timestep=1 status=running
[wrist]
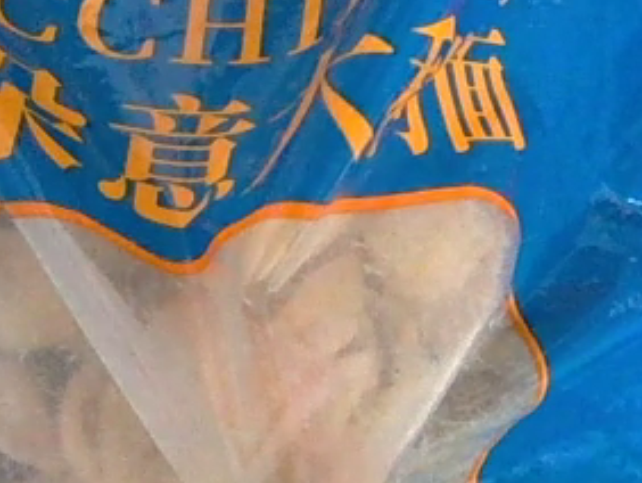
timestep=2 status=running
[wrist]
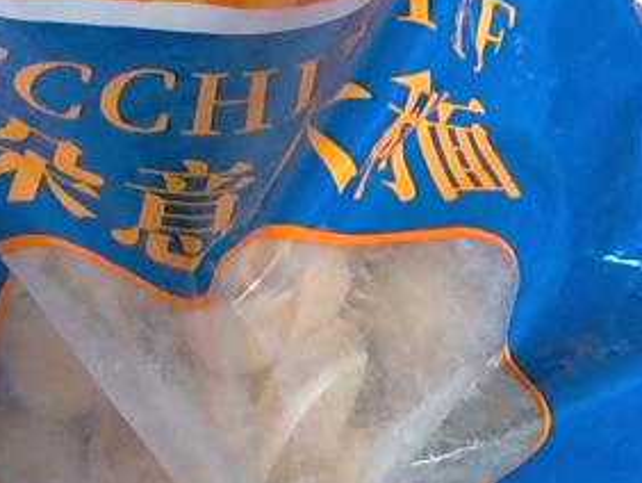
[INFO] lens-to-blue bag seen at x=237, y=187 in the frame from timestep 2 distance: 0.10 m
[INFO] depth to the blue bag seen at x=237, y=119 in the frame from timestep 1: 0.11 m
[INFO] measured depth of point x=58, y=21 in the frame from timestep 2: 0.12 m
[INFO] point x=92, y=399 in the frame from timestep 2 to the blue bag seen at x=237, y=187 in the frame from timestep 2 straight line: 0.03 m
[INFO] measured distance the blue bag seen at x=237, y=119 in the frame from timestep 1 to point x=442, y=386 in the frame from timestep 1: 0.04 m
